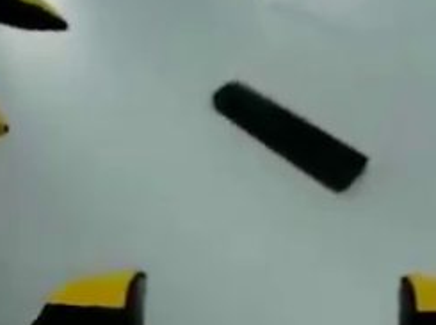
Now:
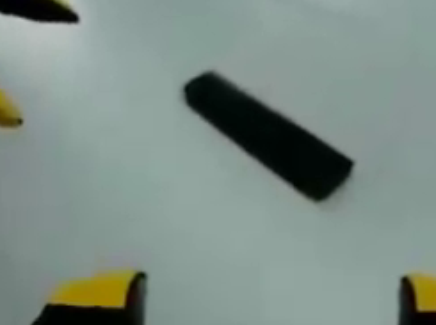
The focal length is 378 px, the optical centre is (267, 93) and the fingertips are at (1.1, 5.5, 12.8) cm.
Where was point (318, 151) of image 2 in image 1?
[334, 148]
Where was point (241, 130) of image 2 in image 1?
[265, 131]
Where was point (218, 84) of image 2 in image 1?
[242, 92]
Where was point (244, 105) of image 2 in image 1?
[266, 109]
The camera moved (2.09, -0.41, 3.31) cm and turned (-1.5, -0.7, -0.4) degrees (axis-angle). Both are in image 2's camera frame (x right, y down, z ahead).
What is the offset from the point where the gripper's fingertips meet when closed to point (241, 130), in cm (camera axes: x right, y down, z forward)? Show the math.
Match in image 1: (265, 131)
Lens distortion: small
Corrected for the turn = (265, 131) rotated by (1.5, 0.7, 0.4) degrees = (269, 121)
Shift in x = 269 − 241 = 28 px
Pixels from centre = 269 − 267 = 2 px
Depth = (focal length × move right − pixels from centre × move ahead) ÷ shift = (378 × 2.09 − 2 × 3.31) ÷ 28 = (790.02 − 6.62) ÷ 28 = 783.4 ÷ 28 = 28.0 cm
Right of the camera = (x − centre x) × depth ÷ focal length = (241 − 267) × 28.0 ÷ 378 = -1.9 cm
Down from the camera = (y − centre y) × depth ÷ focal length = (130 − 93) × 28.0 ÷ 378 = 2.7 cm
From the fingertips = (right, down, depth) − fingertips = (-1.9, 2.7, 28.0) − (1.1, 5.5, 12.8) = (-3.0, -2.8, 15.2) cm
Is that point where the fingertips would close? no
